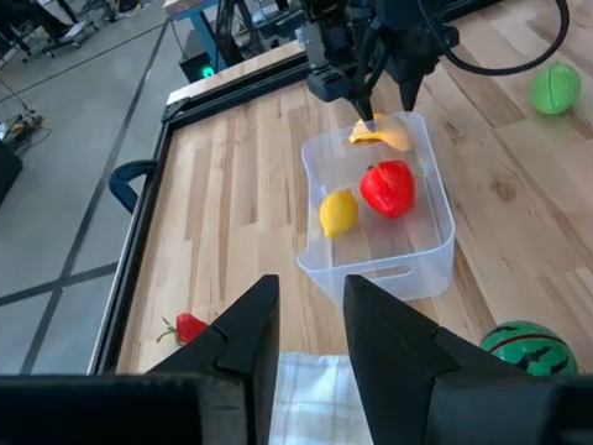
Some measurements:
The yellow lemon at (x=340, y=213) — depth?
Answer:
Somewhere near 46.9 cm.
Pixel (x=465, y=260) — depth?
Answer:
Somewhere near 40.3 cm.
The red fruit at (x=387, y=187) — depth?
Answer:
Somewhere near 44.5 cm.
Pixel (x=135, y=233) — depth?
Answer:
Somewhere near 62.3 cm.
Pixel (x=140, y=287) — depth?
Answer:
Somewhere near 55.5 cm.
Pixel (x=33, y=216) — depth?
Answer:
Somewhere near 292.7 cm.
